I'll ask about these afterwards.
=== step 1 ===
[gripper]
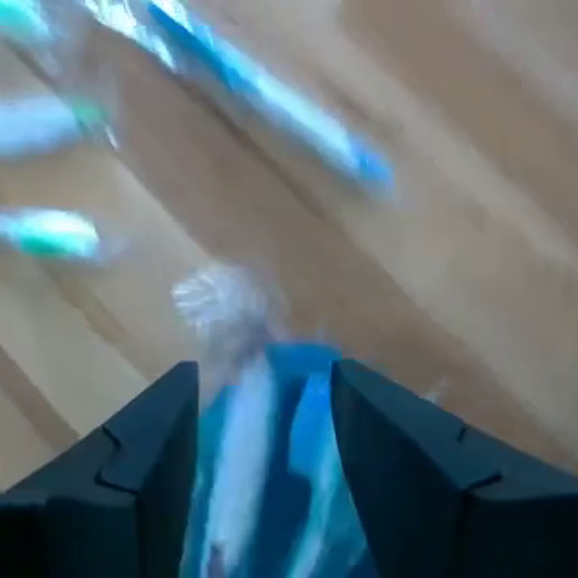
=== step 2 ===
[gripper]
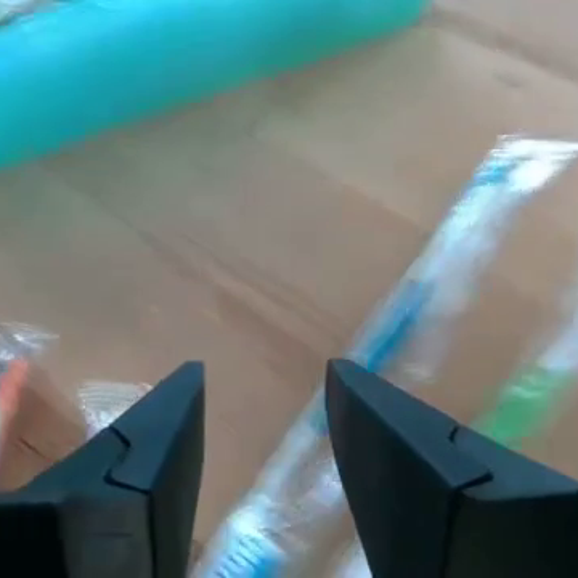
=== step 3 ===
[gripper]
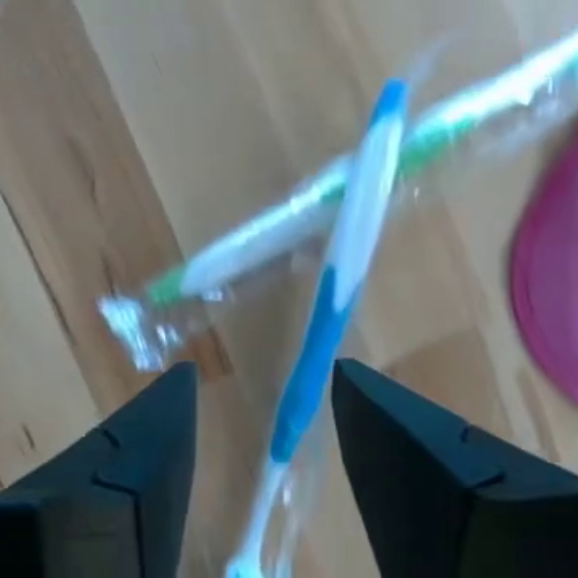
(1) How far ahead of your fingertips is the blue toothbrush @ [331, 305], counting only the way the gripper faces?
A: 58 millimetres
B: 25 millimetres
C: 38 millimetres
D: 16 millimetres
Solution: C
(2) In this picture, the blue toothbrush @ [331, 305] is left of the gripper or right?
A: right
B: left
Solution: A
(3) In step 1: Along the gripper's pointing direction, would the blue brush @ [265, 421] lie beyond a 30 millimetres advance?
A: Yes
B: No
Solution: A
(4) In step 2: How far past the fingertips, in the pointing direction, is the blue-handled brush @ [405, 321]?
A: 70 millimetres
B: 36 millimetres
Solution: A
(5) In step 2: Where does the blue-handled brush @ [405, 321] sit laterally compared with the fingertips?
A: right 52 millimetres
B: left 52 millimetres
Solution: A
